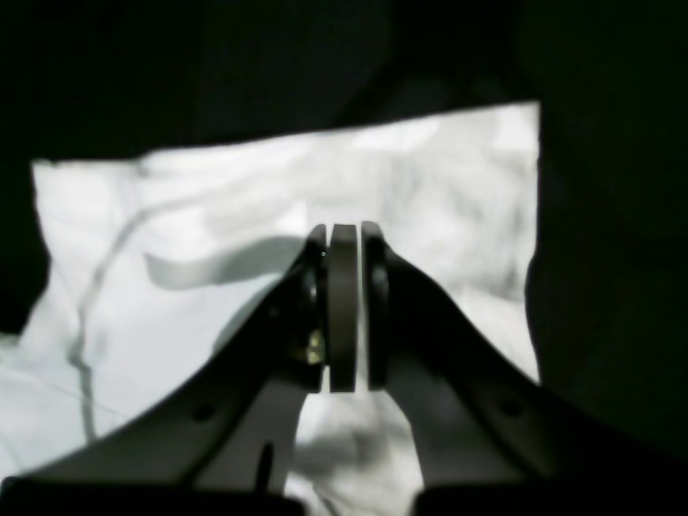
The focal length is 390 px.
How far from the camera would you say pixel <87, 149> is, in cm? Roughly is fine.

Somewhere near 14 cm.

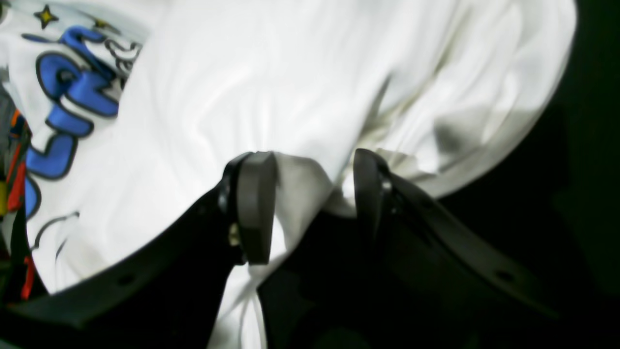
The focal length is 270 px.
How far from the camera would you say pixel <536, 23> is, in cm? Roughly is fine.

Somewhere near 11 cm.

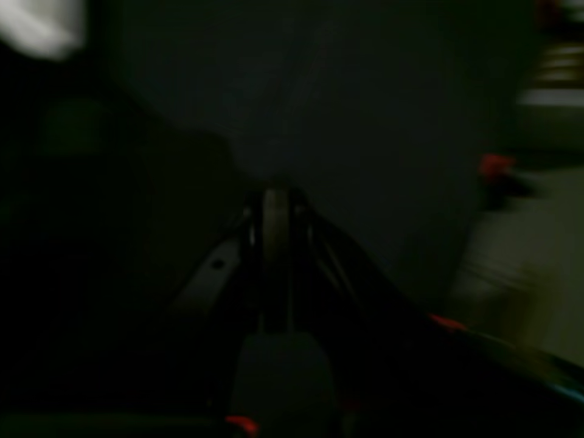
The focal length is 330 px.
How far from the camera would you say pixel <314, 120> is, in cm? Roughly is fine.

Somewhere near 20 cm.

